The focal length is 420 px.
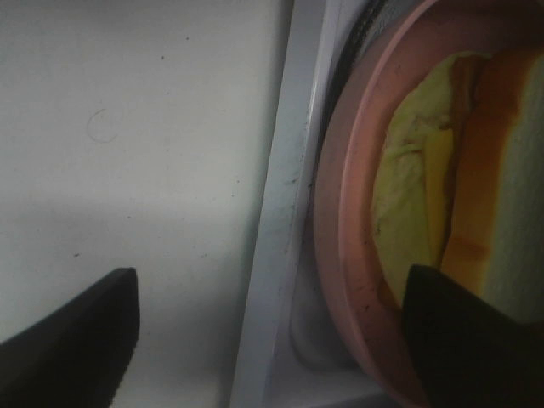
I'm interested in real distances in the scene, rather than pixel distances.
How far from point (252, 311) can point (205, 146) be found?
0.09 meters

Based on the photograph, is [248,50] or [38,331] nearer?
[38,331]

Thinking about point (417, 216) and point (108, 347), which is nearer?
point (108, 347)

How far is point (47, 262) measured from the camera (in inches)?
7.38

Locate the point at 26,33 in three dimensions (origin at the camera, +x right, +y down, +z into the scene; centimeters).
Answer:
(-10.0, -6.3, 17.5)

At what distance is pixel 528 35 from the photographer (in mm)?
206

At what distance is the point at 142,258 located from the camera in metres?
0.21

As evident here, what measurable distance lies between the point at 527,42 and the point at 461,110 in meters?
0.05

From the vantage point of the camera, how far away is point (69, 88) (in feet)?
0.61

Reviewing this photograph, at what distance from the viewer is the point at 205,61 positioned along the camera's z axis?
215 mm

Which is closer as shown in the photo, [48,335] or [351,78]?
[48,335]

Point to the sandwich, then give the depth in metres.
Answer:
(425, 187), 0.198 metres

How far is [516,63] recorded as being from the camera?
0.632ft

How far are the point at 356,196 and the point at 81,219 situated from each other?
124 mm

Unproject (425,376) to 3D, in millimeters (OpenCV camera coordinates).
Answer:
(39, 48, 109)

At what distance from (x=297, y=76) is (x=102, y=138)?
0.311 feet

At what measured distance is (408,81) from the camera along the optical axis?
0.653 ft

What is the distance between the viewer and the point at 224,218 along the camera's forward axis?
231mm
